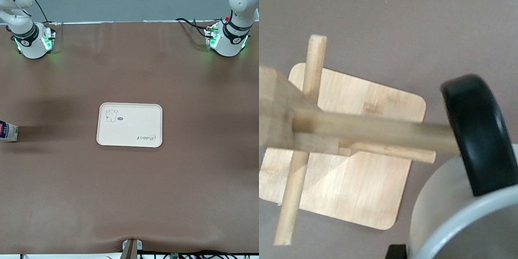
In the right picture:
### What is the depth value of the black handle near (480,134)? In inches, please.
4.7 in or so.

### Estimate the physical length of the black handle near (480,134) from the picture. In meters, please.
I'd say 0.039 m.

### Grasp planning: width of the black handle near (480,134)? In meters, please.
Probably around 0.015 m.

